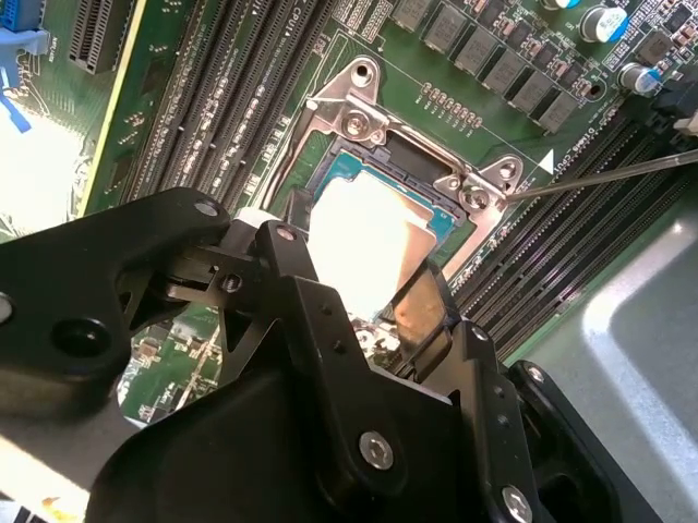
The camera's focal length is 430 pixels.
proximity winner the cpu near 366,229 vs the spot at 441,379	spot at 441,379
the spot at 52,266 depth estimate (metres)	0.066
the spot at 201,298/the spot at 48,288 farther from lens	spot at 201,298
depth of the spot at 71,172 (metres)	0.140
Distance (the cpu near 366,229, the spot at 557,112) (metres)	0.066
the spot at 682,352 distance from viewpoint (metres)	0.134
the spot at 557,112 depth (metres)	0.124
